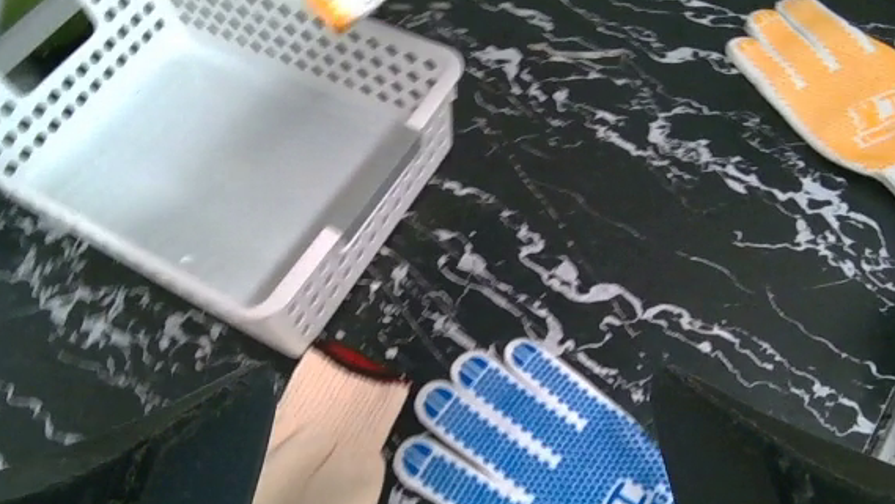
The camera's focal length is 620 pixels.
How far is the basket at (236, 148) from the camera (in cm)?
43.4
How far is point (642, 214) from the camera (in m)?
0.421
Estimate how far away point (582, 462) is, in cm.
34.8
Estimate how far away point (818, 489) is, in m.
0.079
